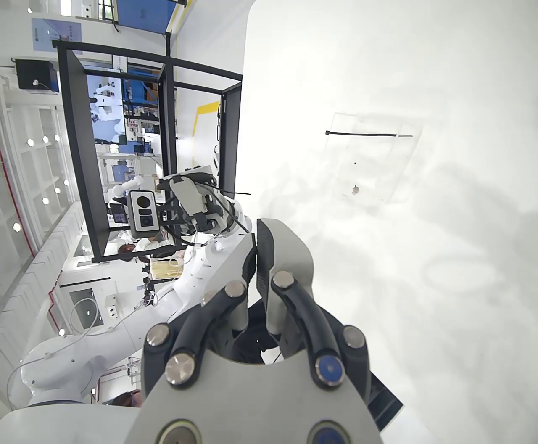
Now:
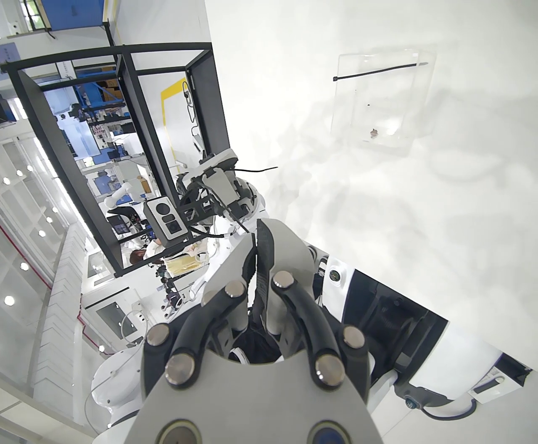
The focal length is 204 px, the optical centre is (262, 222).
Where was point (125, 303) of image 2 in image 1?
[101, 293]
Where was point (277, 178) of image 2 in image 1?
[268, 206]
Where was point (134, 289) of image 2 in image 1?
[114, 281]
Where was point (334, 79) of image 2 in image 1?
[326, 132]
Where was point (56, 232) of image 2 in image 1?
[59, 204]
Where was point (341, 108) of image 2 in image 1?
[331, 159]
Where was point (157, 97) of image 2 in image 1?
[193, 110]
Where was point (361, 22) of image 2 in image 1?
[362, 88]
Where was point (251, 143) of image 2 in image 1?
[252, 170]
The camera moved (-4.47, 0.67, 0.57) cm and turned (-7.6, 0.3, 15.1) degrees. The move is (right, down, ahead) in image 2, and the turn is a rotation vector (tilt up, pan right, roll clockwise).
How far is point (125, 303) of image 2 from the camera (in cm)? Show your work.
In image 1: (101, 293)
Lens distortion: small
Corrected for the turn = (101, 293) rotated by (7.6, -0.3, -15.1) degrees = (127, 302)
Parallax in x = 127 - 125 = 2 px, too small to triangulate
Depth by eye ≈ 434.0 cm
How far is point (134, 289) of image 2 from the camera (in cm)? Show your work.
In image 1: (114, 281)
Lens distortion: small
Corrected for the turn = (114, 281) rotated by (7.6, -0.3, -15.1) degrees = (135, 288)
Parallax in x = 135 - 134 = 1 px, too small to triangulate
Depth by eye ≈ 434.0 cm
